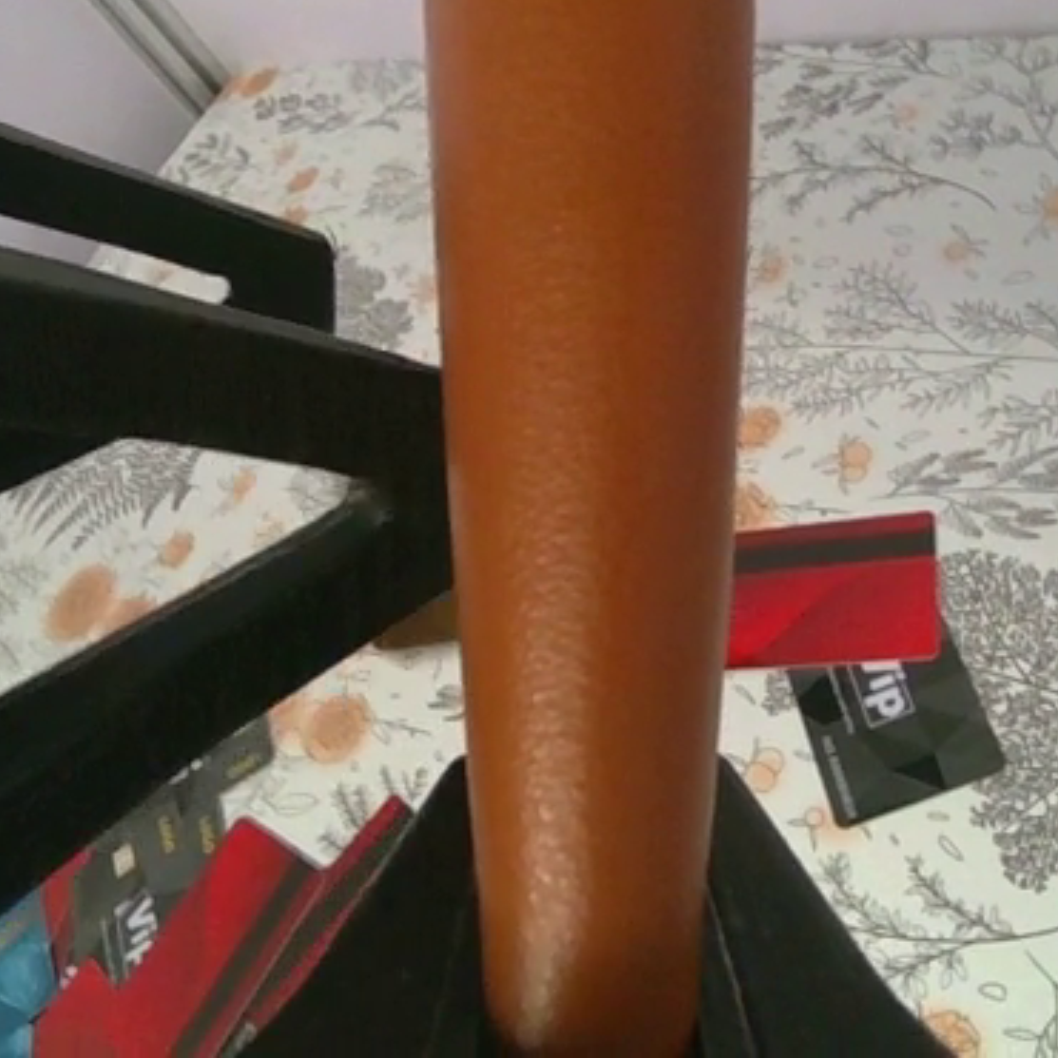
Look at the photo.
Width-wise, the black VIP credit card seen at [899, 728] comes in at 5.3 cm.
By my estimate, the black VIP credit card seen at [899, 728] is 37.9 cm from the camera.
